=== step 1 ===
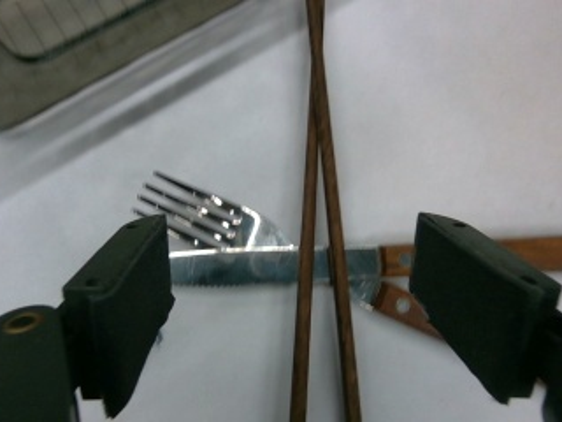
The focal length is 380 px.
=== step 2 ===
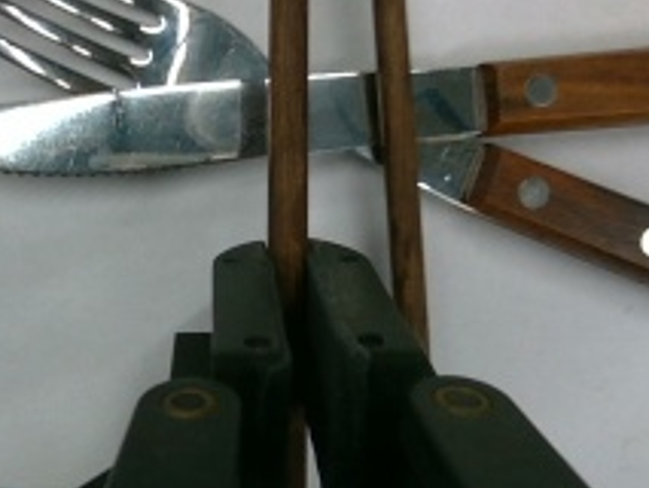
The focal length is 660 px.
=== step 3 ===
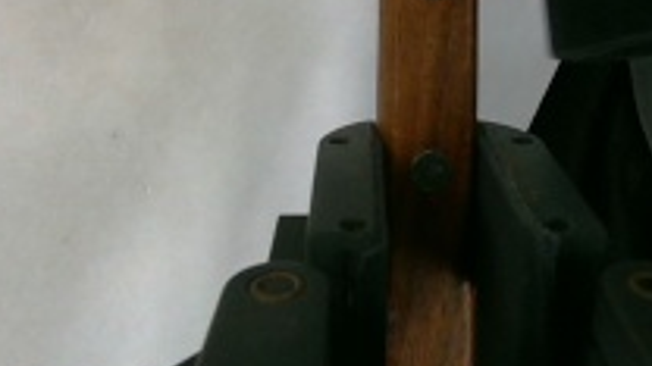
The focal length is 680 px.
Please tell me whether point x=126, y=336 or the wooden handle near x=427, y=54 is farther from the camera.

Point x=126, y=336

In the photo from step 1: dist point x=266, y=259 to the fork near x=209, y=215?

31 mm

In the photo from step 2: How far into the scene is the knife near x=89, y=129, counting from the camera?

116 mm

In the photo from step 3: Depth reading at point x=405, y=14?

81 mm

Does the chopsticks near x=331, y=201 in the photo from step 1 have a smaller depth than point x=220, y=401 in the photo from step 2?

No

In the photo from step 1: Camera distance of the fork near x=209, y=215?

165 mm

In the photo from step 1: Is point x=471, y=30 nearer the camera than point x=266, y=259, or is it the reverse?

Point x=266, y=259

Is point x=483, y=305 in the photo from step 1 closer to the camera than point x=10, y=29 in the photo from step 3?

Yes

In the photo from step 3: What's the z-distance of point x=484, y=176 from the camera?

85 mm

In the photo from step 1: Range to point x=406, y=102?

182 mm

